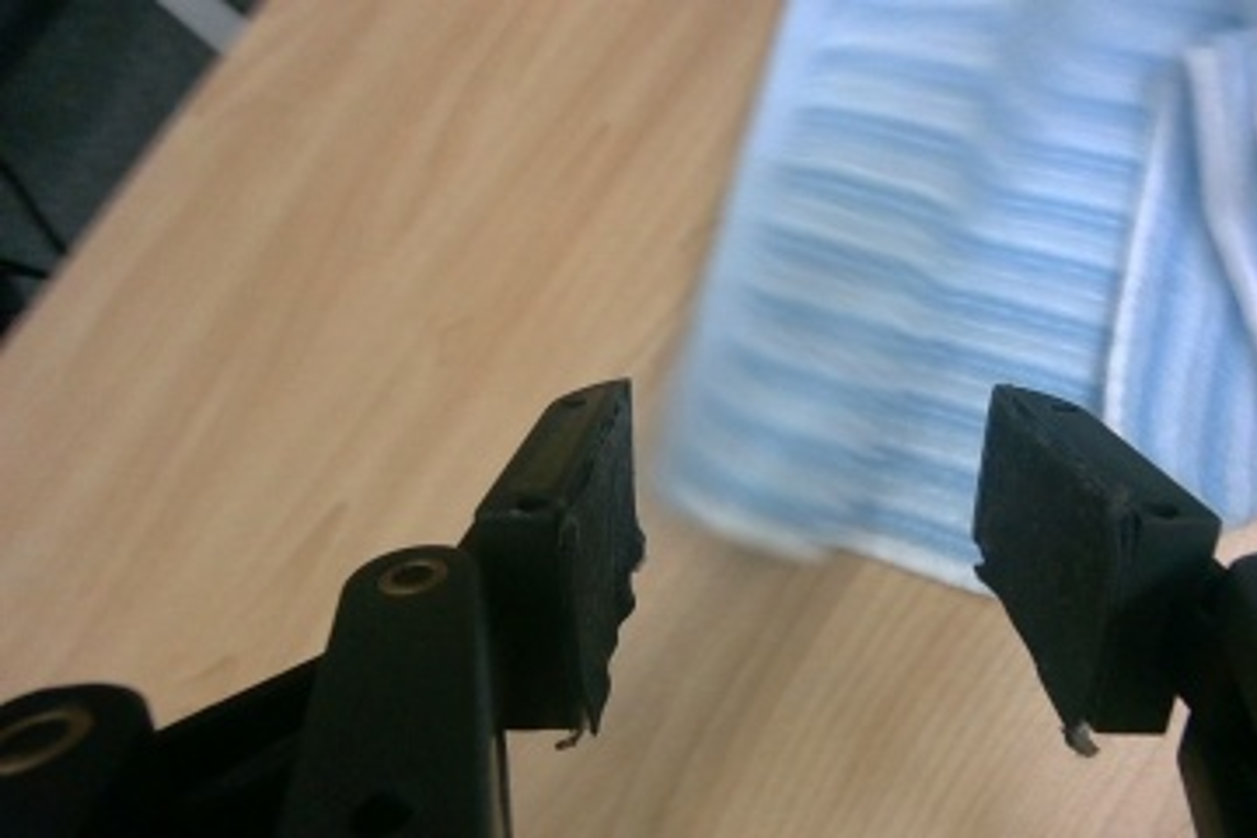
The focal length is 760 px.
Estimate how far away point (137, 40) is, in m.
1.30
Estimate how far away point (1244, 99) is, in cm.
23.4
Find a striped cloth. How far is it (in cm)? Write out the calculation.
Location: (958, 253)
Endpoints: (703, 293), (1234, 293)
Size in pixels = 1234 - 703 = 531 px
Real size ~ 16.6 cm
Depth = focal length * real size / size in pixels = 760 * 16.6 / 531 = 23.8 cm
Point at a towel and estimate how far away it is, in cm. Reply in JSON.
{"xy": [1052, 207], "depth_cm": 24.2}
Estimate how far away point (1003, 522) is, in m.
0.10
